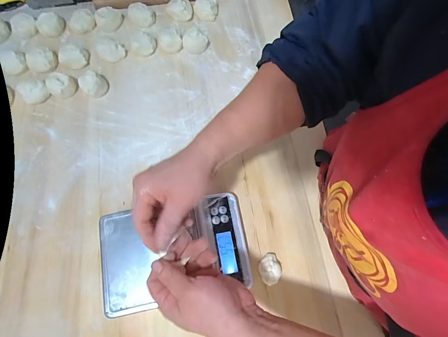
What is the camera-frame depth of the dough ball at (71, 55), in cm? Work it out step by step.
Opposite edges: (57, 56), (89, 56)
Actual size parallel to the image plane ~ 6.5 cm
Size in pixels = 89 - 57 = 32 px
Focal length ~ 280 px
Distance from the camera = focal length * actual size / size in pixels = 280 * 6.5 / 32 = 56.9 cm
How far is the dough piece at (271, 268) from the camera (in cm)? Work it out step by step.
Opposite edges: (270, 252), (270, 285)
Actual size parallel to the image plane ~ 5.3 cm
Size in pixels = 285 - 252 = 33 px
Distance from the camera = focal length * actual size / size in pixels = 280 * 5.3 / 33 = 45.0 cm
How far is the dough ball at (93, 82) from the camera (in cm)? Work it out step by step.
Opposite edges: (81, 75), (106, 93)
Actual size parallel to the image plane ~ 6.0 cm
Size in pixels = sqrt((106 - 81)**2 + (93 - 75)**2) = 31 px
Distance from the camera = focal length * actual size / size in pixels = 280 * 6.0 / 31 = 54.2 cm
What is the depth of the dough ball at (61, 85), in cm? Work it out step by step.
Opposite edges: (45, 85), (77, 85)
Actual size parallel to the image plane ~ 6.1 cm
Size in pixels = 77 - 45 = 32 px
Distance from the camera = focal length * actual size / size in pixels = 280 * 6.1 / 32 = 53.4 cm
